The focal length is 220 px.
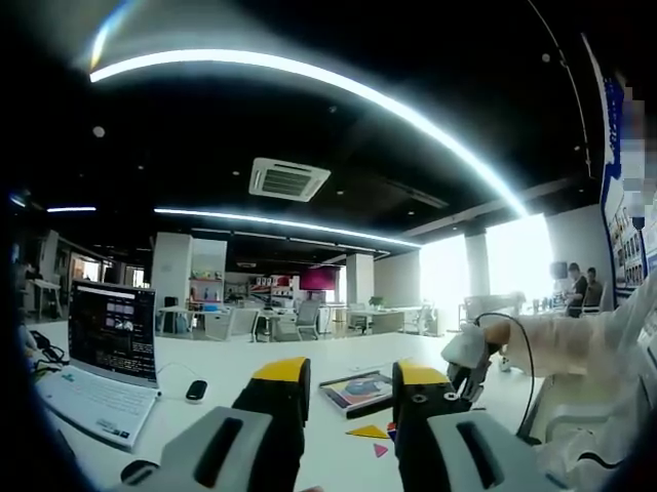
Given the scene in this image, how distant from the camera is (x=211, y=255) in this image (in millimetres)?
3493

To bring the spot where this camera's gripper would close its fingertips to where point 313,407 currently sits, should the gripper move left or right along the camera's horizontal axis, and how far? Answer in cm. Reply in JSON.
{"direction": "left", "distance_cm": 6.4}

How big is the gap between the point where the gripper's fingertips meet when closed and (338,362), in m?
0.74

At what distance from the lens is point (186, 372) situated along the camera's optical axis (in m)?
0.46

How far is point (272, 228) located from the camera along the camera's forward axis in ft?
14.55

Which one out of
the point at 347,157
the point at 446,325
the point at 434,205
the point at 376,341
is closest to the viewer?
the point at 376,341

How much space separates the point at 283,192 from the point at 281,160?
63.0 cm

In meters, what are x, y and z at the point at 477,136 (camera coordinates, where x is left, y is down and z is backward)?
(-1.624, -1.507, -1.929)

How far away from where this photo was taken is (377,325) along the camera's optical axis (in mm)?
4285

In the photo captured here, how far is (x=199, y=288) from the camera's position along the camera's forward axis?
124.48 inches

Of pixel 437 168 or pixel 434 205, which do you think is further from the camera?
pixel 434 205

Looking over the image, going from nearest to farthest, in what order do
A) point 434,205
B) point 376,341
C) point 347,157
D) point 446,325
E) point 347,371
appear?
point 347,371 < point 376,341 < point 347,157 < point 434,205 < point 446,325

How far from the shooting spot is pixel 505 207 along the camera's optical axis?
2.94 metres

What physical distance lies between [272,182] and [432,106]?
2062 mm

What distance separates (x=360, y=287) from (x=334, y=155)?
3.11m

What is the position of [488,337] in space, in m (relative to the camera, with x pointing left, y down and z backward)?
(-0.266, 0.141, -0.316)

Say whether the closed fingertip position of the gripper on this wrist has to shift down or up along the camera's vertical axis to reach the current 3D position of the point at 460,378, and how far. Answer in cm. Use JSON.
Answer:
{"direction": "down", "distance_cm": 17.1}

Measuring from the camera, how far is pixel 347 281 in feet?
16.33

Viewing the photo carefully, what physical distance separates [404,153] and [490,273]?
2.81 meters

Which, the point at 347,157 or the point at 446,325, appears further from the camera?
the point at 446,325

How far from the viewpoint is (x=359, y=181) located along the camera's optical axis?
298.6cm

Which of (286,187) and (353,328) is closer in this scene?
(286,187)

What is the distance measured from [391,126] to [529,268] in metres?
3.31

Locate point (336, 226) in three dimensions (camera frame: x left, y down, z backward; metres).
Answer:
(0.147, -0.698, -4.277)

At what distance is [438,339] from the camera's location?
110.0 cm

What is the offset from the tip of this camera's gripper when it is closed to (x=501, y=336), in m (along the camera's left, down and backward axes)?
(-0.297, 0.091, -0.183)

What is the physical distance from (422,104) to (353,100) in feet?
2.29
